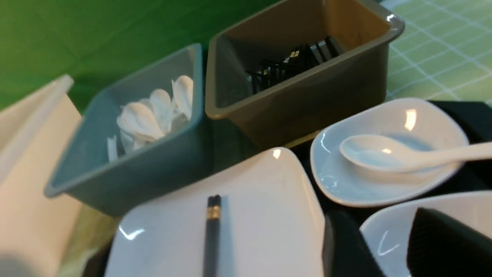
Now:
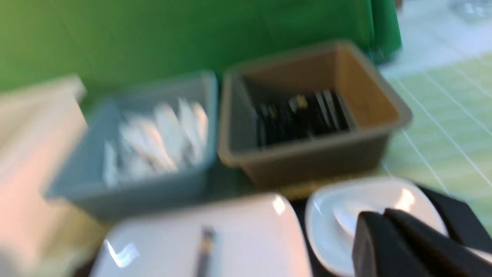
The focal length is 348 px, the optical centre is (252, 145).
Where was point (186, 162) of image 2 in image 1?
[177, 129]
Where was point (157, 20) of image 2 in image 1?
out of view
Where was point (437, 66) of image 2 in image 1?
out of view
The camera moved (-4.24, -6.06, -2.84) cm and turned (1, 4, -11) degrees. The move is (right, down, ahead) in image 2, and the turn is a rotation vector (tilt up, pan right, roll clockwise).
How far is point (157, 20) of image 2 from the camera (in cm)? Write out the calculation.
Same point in image 1: out of view, so can't triangulate
Depth ≈ 57.2 cm
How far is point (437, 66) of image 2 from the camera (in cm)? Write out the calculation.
Same point in image 1: out of view, so can't triangulate
Depth ≈ 60.9 cm
